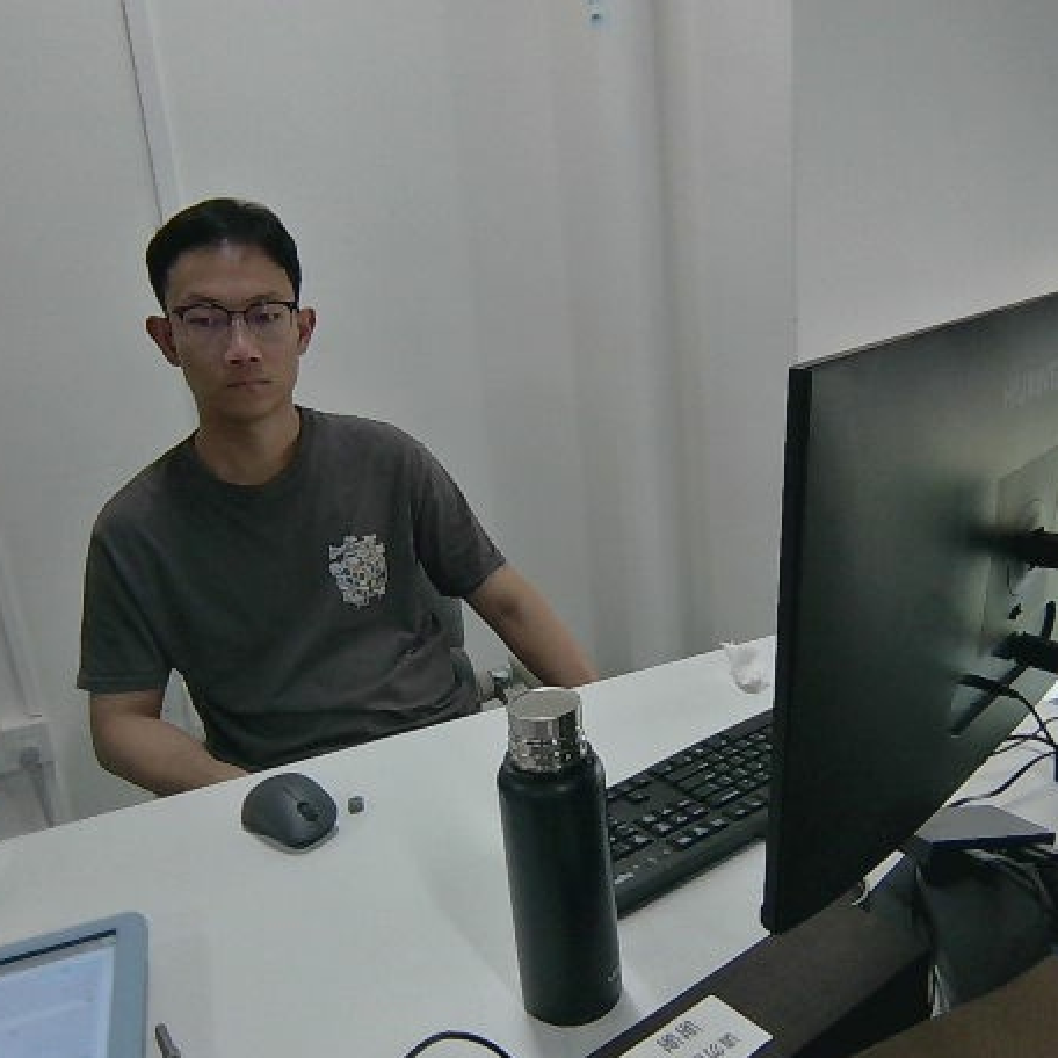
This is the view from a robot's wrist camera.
width of the dark bottle (cm)? Just the number.
6.6
How far away does the monitor located at (947, 441) sit from the point where this was shot (cm)? Just the number.
59.9
From where this photo was taken, how far away is the dark bottle (cm)? Just the number.
67.6
The dark bottle, length end to end (cm)? Just the number.
22.9
